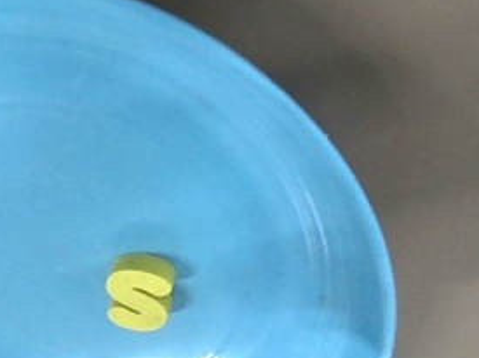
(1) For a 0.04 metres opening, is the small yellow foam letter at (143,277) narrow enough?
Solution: Yes.
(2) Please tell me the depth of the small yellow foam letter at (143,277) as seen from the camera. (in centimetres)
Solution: 19.9
